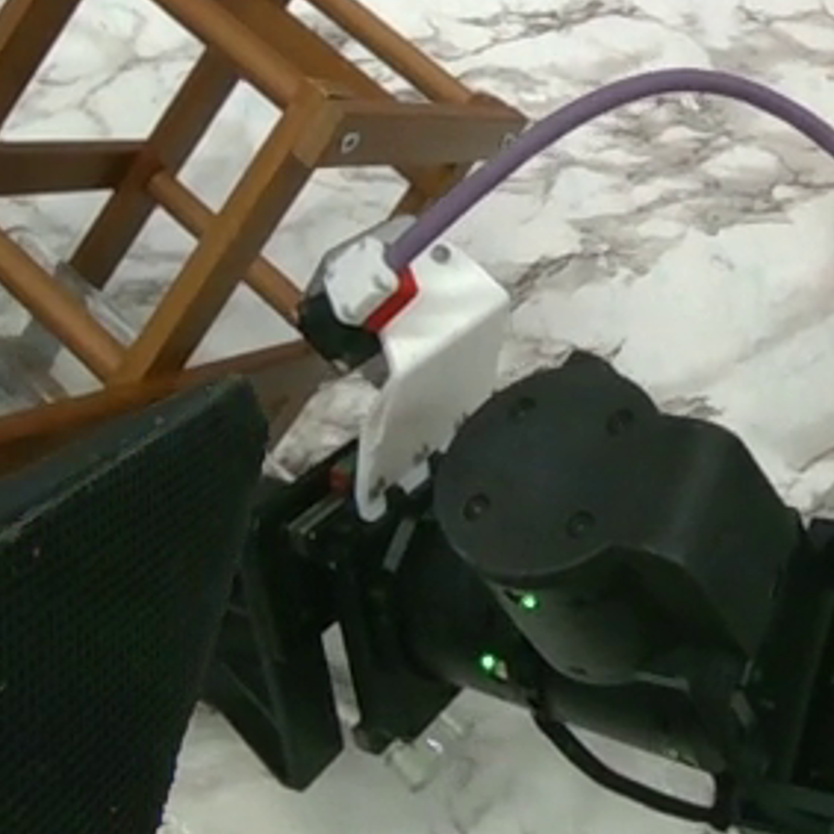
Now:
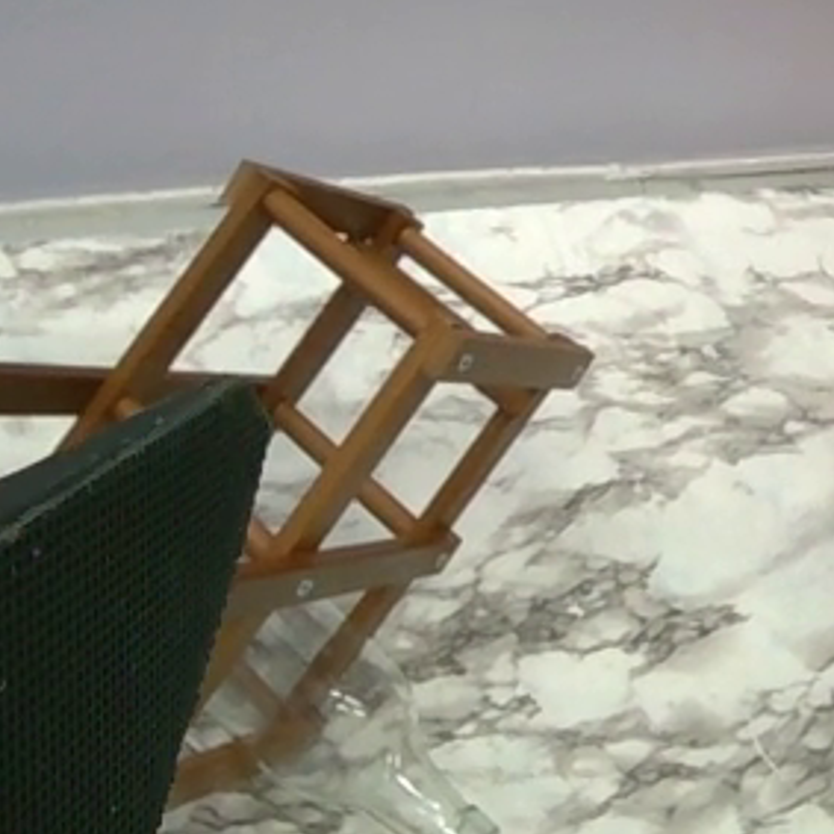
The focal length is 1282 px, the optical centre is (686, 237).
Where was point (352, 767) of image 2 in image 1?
hidden
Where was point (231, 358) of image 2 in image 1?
[125, 111]
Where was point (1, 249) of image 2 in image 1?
out of view
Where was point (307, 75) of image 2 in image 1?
out of view
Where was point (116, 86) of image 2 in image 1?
out of view
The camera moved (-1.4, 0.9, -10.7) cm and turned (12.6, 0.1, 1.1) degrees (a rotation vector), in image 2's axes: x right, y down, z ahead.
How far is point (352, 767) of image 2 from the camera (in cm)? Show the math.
Match in image 1: hidden, so can't triangulate
Estimated depth ≈ 58.7 cm
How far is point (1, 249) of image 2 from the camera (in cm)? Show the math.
Match in image 1: out of view, so can't triangulate
Estimated depth ≈ 76.3 cm
